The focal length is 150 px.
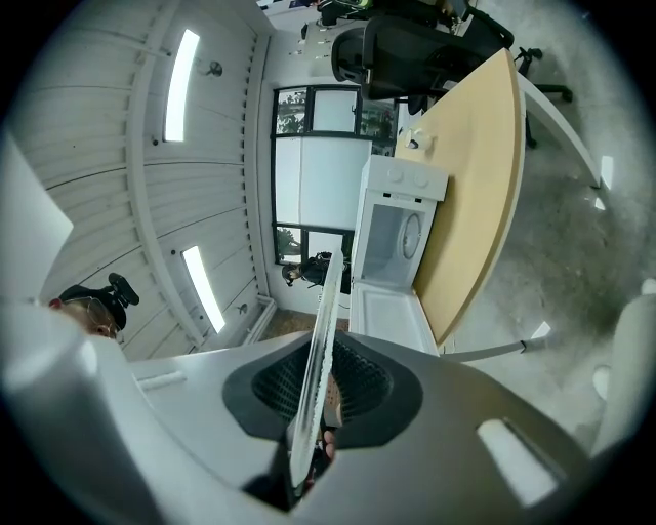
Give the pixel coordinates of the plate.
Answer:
(313,380)

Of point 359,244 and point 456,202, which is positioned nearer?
point 456,202

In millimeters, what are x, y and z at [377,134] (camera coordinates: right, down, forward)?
(798, -1960, 2019)

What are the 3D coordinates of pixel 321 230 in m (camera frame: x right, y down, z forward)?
(-0.114, -0.525, 2.870)

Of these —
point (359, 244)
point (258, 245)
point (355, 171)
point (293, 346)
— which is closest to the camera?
point (293, 346)

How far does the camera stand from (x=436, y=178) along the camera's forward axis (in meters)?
0.361

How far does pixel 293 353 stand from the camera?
0.078 metres

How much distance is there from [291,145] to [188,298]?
283.9cm

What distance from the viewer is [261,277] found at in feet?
10.701

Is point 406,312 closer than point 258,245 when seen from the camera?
Yes

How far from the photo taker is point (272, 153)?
239.1 cm

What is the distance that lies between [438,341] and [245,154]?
321.8 cm

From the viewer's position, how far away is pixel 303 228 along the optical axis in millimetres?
2918

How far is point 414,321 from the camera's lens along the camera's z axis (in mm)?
413

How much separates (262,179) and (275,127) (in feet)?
3.192

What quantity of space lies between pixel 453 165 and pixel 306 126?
106.02 inches

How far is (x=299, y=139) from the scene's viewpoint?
2224mm

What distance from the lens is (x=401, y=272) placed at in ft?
1.997
